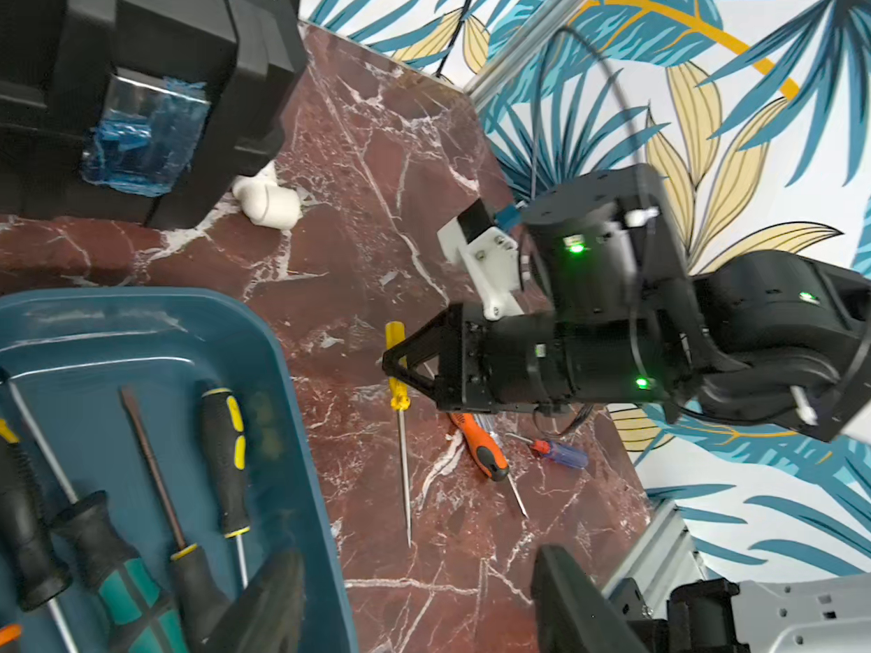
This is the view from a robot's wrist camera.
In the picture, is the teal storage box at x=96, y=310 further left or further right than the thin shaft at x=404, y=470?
left

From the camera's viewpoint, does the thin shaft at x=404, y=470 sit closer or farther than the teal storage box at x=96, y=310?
farther

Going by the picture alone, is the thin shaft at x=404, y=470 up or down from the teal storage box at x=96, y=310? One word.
down

